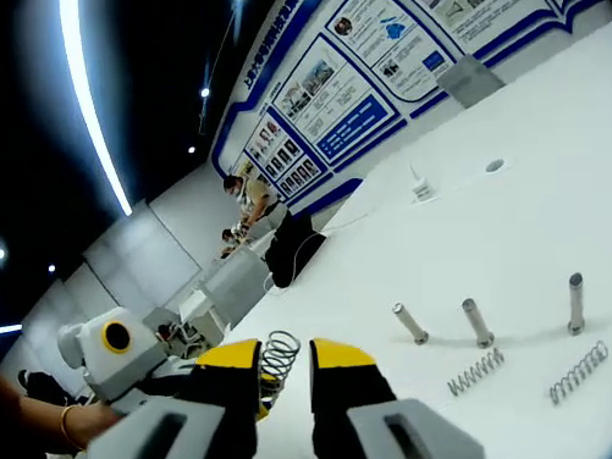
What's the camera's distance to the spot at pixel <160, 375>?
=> roughly 16 cm
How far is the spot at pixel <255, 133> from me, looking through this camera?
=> roughly 346 cm
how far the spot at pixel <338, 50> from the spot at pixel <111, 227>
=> roughly 462 cm
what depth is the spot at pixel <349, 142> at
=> roughly 268 cm
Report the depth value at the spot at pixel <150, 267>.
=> roughly 400 cm
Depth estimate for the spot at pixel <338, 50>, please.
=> roughly 193 cm
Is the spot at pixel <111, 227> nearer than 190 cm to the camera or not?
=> no
